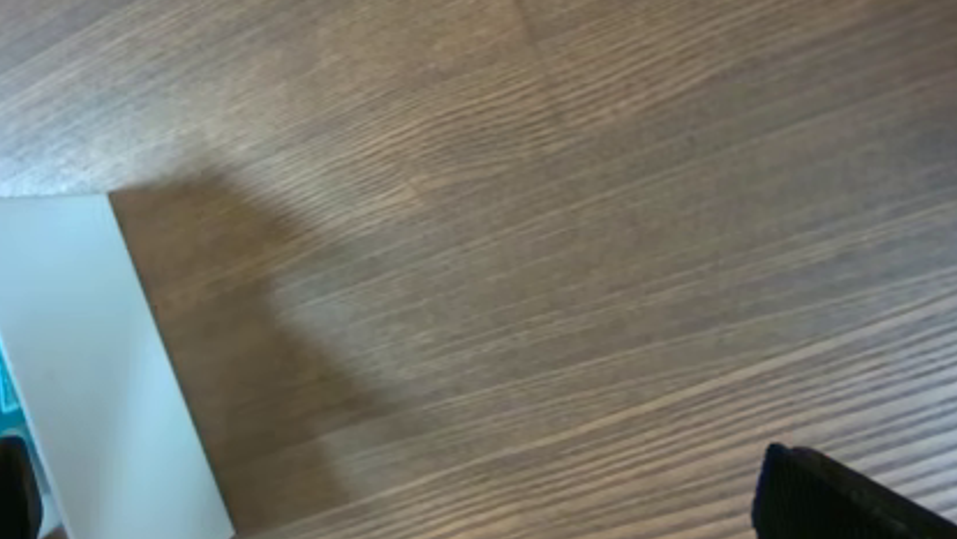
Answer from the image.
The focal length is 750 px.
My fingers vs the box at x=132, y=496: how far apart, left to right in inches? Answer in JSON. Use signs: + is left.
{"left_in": 4.7}

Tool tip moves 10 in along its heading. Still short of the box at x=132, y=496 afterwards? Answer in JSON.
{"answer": false}

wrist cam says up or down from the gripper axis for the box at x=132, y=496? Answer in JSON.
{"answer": "down"}

